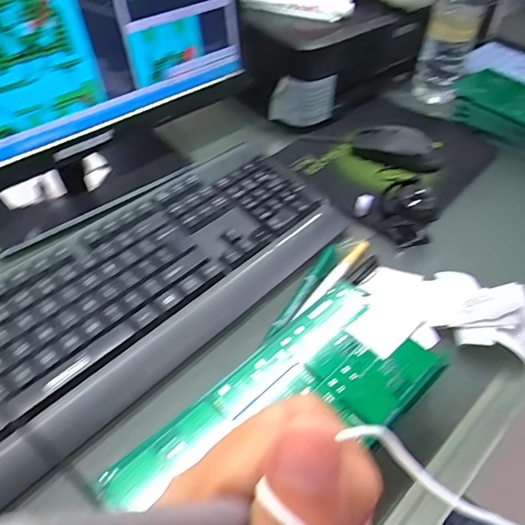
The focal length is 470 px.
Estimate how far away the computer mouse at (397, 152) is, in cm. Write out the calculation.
Endpoints: (351, 140), (443, 161)
True size ≈ 11.7 cm
Size in the image = √((443 - 351)² + (161 - 140)²) = 94 px
Depth = focal length × true size / size in the image = 470 × 11.7 / 94 = 58.5 cm
